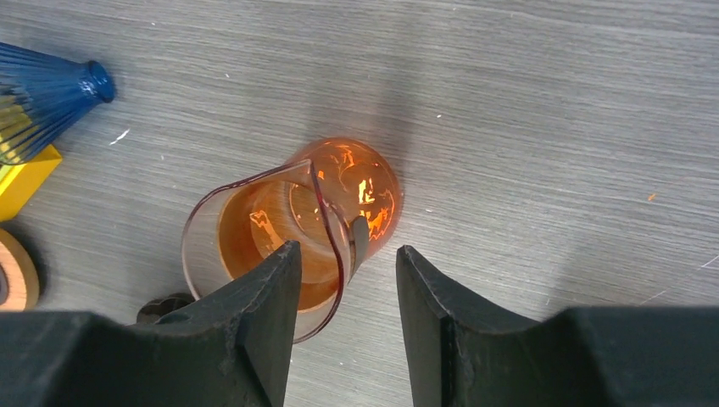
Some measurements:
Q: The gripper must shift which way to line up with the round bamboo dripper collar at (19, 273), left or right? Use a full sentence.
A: Compared with the jaws, the round bamboo dripper collar at (19, 273) is off to the left.
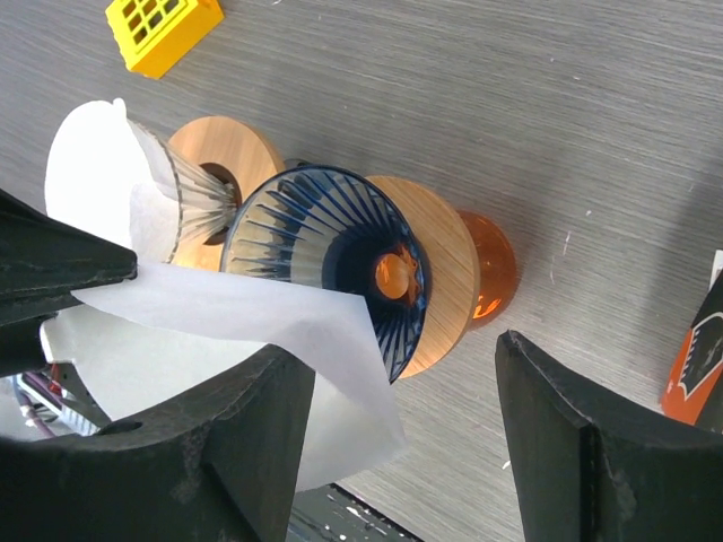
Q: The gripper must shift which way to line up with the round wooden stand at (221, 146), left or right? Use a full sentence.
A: Compared with the jaws, the round wooden stand at (221, 146) is off to the left.
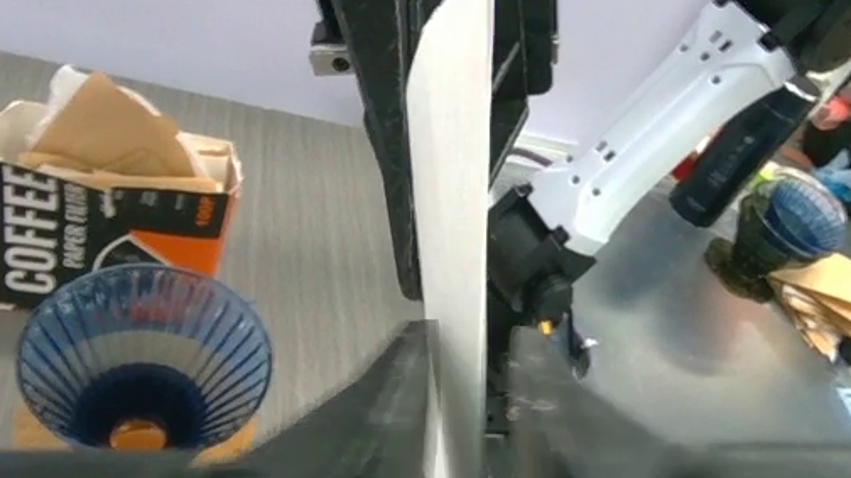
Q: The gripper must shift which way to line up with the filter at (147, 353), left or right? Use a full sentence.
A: Compared with the jaws, the filter at (147, 353) is off to the left.
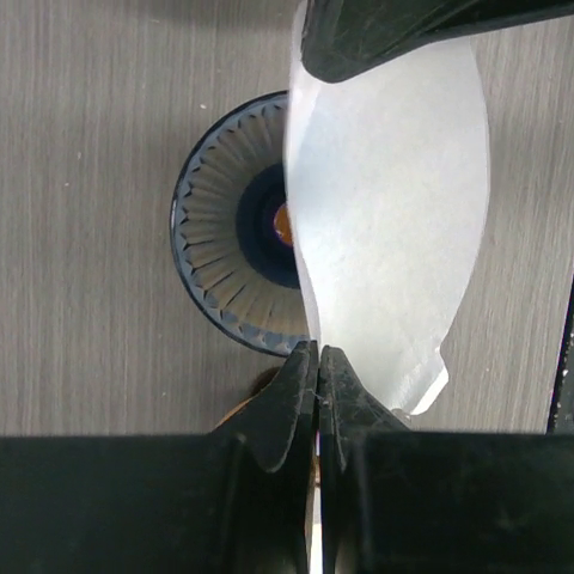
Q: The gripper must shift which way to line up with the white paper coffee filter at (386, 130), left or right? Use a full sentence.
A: Compared with the jaws, the white paper coffee filter at (386, 130) is off to the right.
